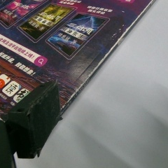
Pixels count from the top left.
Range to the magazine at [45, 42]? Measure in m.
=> 0.162
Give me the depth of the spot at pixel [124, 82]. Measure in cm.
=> 12.7
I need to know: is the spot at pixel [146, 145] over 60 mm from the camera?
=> yep
